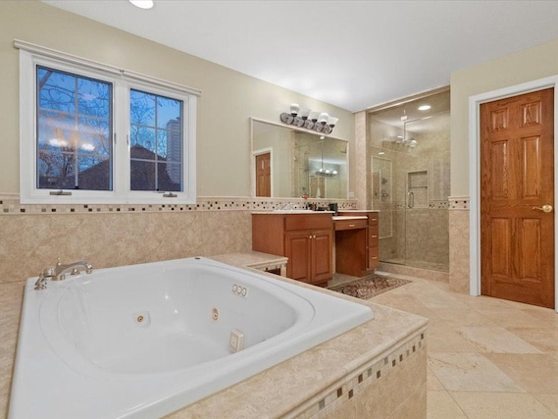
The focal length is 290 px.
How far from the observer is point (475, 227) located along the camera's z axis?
298 centimetres

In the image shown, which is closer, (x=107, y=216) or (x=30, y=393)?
(x=30, y=393)

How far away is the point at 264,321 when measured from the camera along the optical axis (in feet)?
4.68

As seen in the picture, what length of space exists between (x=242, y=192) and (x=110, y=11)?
1778mm

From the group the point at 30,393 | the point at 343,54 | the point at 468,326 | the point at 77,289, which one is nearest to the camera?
the point at 30,393

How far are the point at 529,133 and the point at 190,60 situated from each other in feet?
10.6

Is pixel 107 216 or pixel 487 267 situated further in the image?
pixel 487 267

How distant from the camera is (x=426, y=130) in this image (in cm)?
406

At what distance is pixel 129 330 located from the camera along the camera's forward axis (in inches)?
69.6

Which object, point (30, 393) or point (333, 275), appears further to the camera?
point (333, 275)

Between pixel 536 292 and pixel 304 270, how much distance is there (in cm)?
215

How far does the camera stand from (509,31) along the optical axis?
239cm

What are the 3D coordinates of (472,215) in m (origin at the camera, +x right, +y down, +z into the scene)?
(2.01, 0.06, 2.99)

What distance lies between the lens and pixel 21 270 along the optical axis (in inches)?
77.4

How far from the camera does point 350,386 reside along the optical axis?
80 centimetres

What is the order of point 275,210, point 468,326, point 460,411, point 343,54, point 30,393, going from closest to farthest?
point 30,393 < point 460,411 < point 468,326 < point 343,54 < point 275,210

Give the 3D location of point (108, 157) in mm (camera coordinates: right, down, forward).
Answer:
(-1383, -422, 2393)

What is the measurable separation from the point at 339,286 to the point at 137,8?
3183 mm

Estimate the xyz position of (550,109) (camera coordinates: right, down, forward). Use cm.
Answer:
(243, -89, 255)

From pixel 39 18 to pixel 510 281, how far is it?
4466mm

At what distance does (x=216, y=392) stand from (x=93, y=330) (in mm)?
1251

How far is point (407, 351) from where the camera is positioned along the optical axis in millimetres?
1012

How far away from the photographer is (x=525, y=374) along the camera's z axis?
1.60 meters
